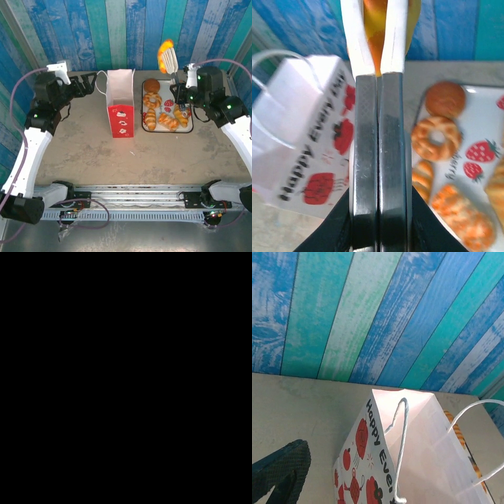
Q1. Do I correct left or right to get aligned with the bag located at (x=421, y=461)?
A1. right

Q2. Compute the depth of the bag located at (x=421, y=461) in camera coordinates. Answer in m.
A2. 0.336

Q3. Q: Based on the wrist camera image, which vertical direction must the end effector shift to point directly at the bag located at (x=421, y=461)?
A3. down

